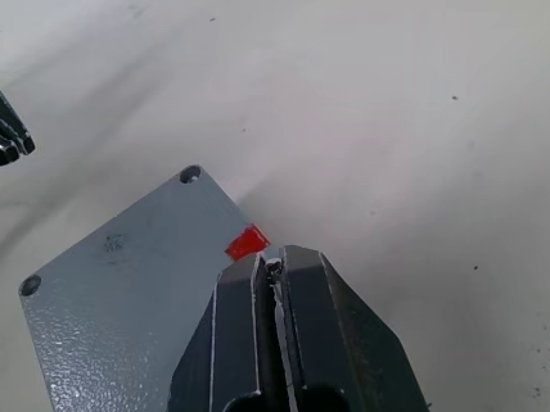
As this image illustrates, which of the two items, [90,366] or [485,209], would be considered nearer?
[90,366]

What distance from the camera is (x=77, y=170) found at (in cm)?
25.1

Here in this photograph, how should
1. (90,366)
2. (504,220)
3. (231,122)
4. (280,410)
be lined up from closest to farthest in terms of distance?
(280,410), (90,366), (504,220), (231,122)

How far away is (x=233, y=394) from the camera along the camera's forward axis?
0.203 feet

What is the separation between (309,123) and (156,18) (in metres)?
0.158

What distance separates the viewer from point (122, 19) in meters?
0.340

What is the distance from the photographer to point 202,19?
1.052 ft

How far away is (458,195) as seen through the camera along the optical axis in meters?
0.197

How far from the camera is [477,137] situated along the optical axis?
0.214m

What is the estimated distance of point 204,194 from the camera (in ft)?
0.497

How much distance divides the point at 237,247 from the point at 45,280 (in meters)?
0.060

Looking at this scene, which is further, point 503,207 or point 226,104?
point 226,104

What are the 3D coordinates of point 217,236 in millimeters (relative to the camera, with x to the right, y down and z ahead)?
(-16, 9, 140)

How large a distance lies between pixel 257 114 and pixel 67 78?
5.33 inches

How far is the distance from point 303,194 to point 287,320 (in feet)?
0.453

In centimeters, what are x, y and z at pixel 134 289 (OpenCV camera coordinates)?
(-3.9, 2.3, 13.4)

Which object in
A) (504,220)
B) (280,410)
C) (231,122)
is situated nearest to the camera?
(280,410)

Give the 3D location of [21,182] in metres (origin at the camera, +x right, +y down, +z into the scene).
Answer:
(-0.132, -0.012, 0.253)

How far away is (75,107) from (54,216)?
0.262 feet

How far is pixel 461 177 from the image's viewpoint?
0.664ft

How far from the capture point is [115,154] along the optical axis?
0.253 meters

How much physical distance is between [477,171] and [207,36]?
18.3 cm

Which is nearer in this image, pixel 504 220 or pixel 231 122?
pixel 504 220
